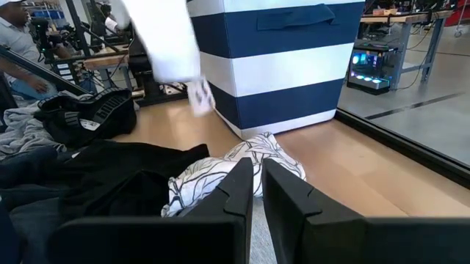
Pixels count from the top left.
Do I correct left or right to get aligned with the navy-and-white striped bin at <276, 43>? Format: JSON
=> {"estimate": "right"}
how far do the fingers have to go forward to get to the navy-and-white striped bin at <276, 43>
(in inches) Format: JSON
=> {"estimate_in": 12.5}
you need to point at the navy-and-white striped bin at <276, 43> - up or down in your camera picture? Format: JSON
=> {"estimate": "up"}
